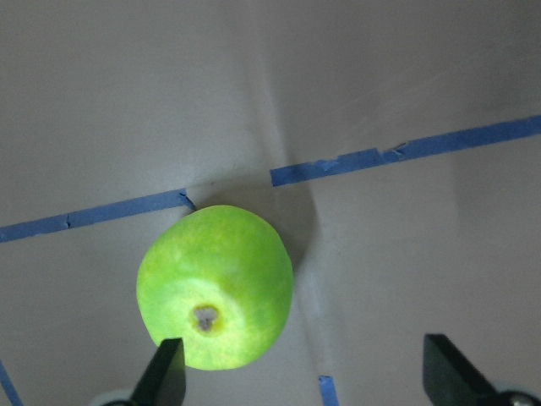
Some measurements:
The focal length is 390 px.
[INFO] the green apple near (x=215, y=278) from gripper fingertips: 4.5 centimeters
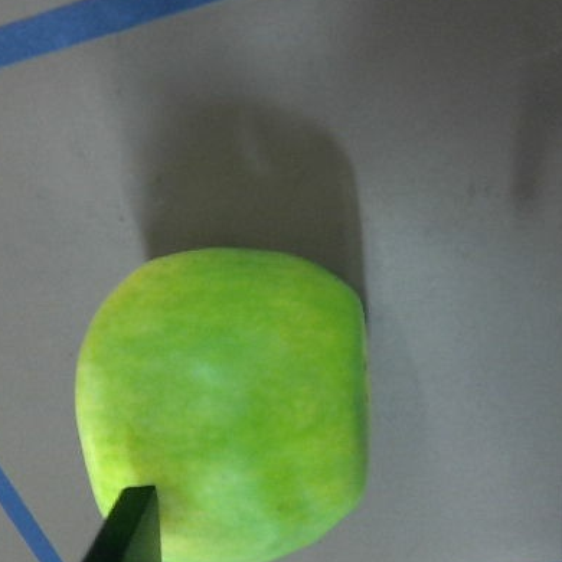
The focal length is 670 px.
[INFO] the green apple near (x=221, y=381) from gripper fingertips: 4.3 centimeters
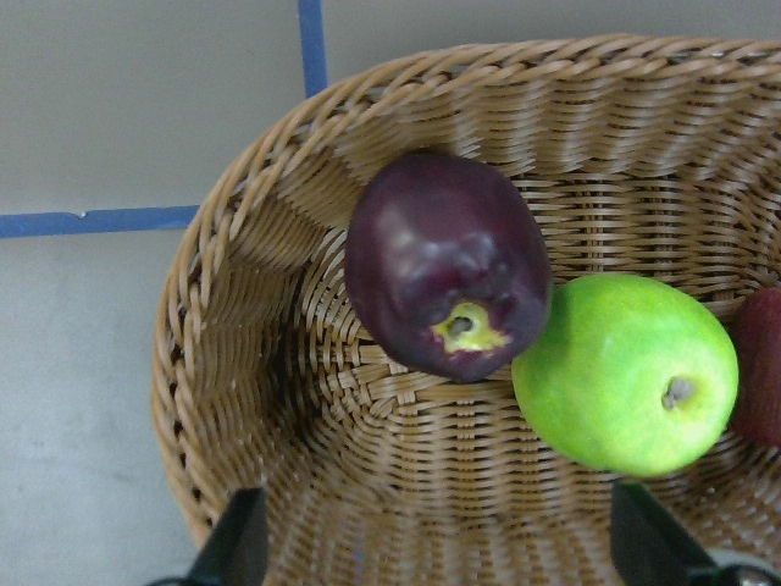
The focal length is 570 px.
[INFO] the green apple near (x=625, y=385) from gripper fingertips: 8.5 centimeters
